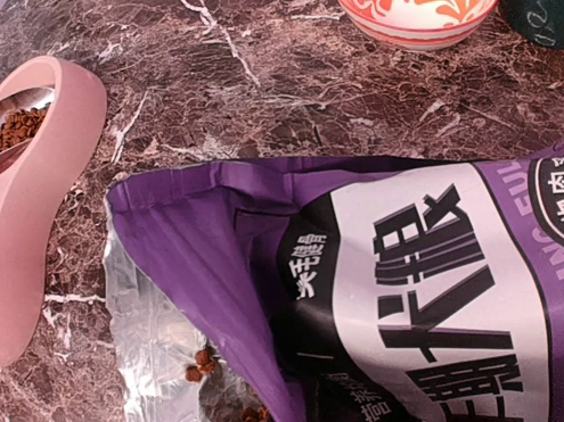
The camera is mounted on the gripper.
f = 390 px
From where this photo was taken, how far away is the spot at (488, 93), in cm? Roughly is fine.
Roughly 24 centimeters from the viewpoint.

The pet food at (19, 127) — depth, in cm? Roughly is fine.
I'd estimate 31 centimeters.

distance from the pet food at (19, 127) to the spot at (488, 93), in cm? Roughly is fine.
I get 40 centimeters.

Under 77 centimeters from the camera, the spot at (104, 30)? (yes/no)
yes

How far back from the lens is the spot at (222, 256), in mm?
99 millimeters.

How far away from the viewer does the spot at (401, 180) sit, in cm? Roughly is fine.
It's roughly 11 centimeters from the lens.

